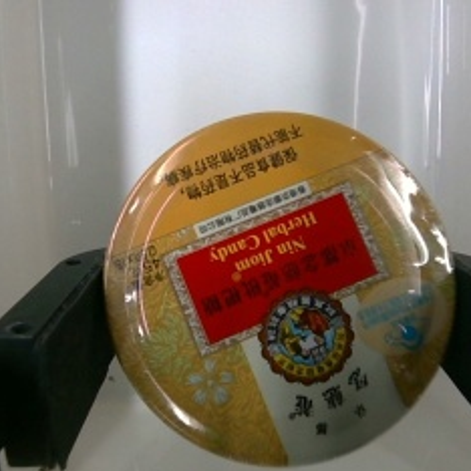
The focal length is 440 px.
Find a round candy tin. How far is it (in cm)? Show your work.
Pixel: (280, 278)
Edges: (107, 288), (453, 288)
Size in pixels = 453 − 107 = 346 px
Physical size ≈ 6.7 cm
Depth = focal length × physical size ÷ size in pixels = 440 × 6.7 ÷ 346 = 8.5 cm
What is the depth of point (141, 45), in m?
0.167
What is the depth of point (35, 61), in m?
0.165
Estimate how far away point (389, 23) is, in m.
0.170
